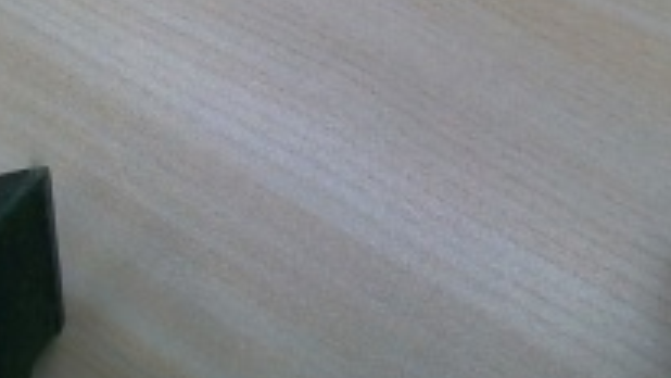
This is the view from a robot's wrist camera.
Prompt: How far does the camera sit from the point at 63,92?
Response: About 11.5 centimetres

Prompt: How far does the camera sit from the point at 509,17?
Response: About 12.1 centimetres

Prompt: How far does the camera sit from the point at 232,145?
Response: About 11.2 centimetres

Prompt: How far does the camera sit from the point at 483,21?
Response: About 12.1 centimetres

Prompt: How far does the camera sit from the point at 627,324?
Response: About 10.2 centimetres

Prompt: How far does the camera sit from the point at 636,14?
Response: About 12.1 centimetres

